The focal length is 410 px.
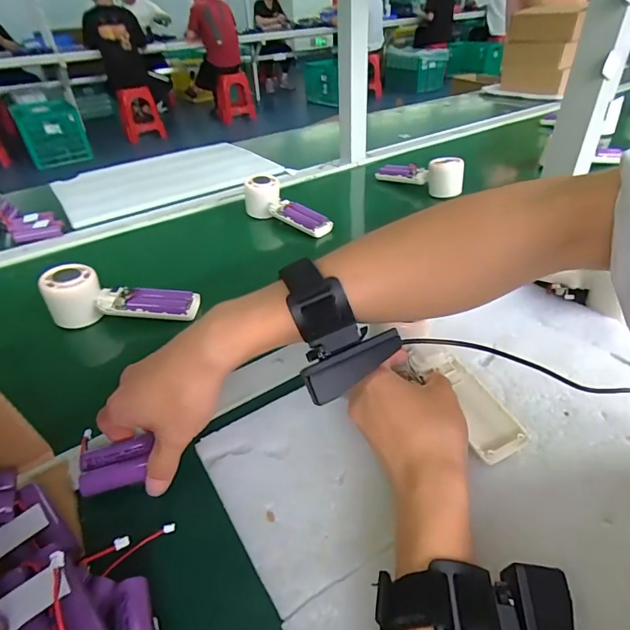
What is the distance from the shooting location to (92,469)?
30.5 cm

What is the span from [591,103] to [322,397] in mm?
469

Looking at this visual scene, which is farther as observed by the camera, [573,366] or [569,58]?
[569,58]

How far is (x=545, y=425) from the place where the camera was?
328 millimetres

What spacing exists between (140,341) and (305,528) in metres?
0.319

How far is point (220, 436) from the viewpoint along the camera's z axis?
329mm

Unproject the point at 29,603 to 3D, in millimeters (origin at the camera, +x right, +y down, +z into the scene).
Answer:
(-146, 148, 213)

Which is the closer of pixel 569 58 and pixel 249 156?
pixel 249 156

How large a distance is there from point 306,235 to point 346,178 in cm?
28.7

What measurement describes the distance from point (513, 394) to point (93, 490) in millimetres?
339

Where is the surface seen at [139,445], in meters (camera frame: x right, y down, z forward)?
(-0.135, 0.100, 0.319)

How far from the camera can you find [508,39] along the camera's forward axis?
1293 mm

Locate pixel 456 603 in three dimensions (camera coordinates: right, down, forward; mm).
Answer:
(62, 126, 181)

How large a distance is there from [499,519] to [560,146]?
44.3 centimetres

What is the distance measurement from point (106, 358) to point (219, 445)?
0.862 ft

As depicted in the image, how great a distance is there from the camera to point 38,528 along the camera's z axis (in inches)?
10.40

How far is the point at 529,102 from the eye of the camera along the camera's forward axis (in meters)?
1.241

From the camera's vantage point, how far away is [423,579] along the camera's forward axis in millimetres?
191

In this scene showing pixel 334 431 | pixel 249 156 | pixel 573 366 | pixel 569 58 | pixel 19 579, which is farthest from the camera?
pixel 569 58

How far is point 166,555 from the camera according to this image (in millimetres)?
268

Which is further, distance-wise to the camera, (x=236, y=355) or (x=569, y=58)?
(x=569, y=58)

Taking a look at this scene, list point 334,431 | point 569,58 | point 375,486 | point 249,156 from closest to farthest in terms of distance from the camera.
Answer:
point 375,486 < point 334,431 < point 249,156 < point 569,58

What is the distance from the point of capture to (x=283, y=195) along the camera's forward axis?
80.6 centimetres
